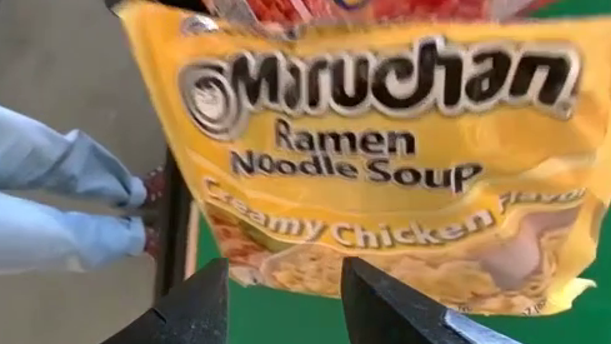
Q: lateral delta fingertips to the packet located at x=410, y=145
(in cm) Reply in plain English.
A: Around 2.9 cm right.
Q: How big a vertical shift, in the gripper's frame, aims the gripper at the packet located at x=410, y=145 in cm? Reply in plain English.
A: Move 3.5 cm up.
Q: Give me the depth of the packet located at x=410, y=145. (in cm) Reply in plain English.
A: Maybe 10.5 cm.
